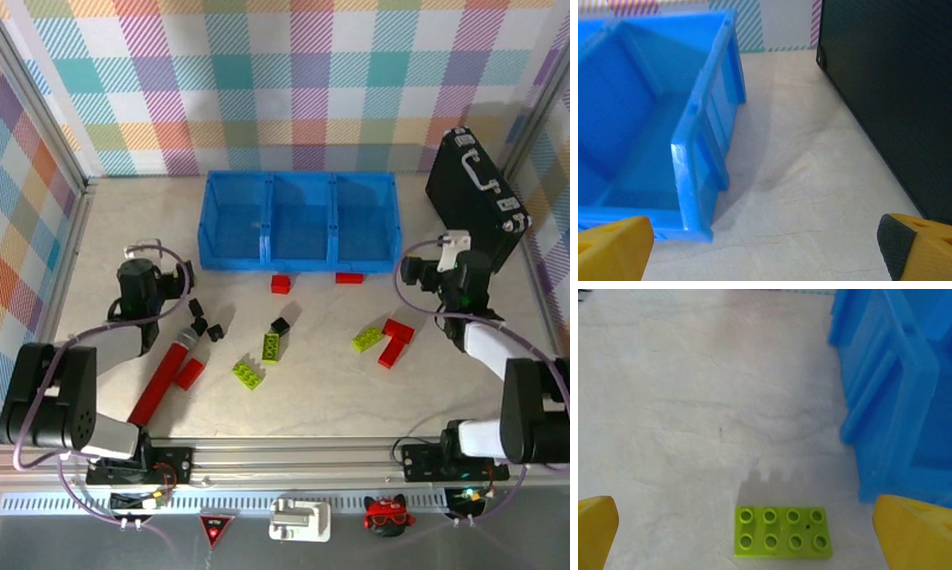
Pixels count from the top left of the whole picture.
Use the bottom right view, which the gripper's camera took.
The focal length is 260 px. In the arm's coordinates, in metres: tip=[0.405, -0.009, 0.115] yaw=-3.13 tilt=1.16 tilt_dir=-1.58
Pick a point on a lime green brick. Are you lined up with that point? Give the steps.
Lime green brick: at (782, 542)
Going straight down, the gripper lands at: (738, 560)
Offset right in the image ≈ 0.028 m
Offset up in the image ≈ 0.011 m
Image right, in the arm's axes = (cos(yaw), sin(yaw)) = (cos(-3.13), sin(-3.13)) = (-1.000, -0.012)
Image up, in the arm's axes = (-sin(yaw), cos(yaw)) = (0.012, -1.000)
Move = offset right * image right + offset up * image up = 0.028 * (-1.000, -0.012) + 0.011 * (0.012, -1.000) = (-0.028, -0.011) m
New position = tip + move = (0.405, -0.009) + (-0.028, -0.011) = (0.377, -0.020) m
Distance to move = sqrt((-0.028)^2 + (-0.011)^2) = 0.030 m
Lined up (within 0.02 m)? 0.030 >= 0.02, so no
